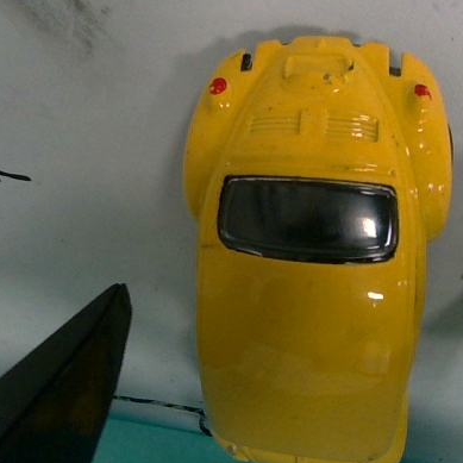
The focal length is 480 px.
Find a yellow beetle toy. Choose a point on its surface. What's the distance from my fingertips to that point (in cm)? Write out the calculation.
Where the fingertips would meet: pixel (304, 288), depth ≈ 10.2 cm
Yellow beetle toy: pixel (313, 218), depth ≈ 6.9 cm
Ahead = object depth - fingertip depth = 6.9 - 10.2 = -3.3 cm
Right of the fingertips ≈ -0.1 cm
Down from the fingertips ≈ -1.7 cm
Total distance = √(ahead² + right² + down²) = √((-3.3)² + (-0.1)² + (-1.7)²) = 3.7 cm
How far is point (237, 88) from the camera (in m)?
0.080
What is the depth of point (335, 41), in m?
0.080
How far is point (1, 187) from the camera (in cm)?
11.4
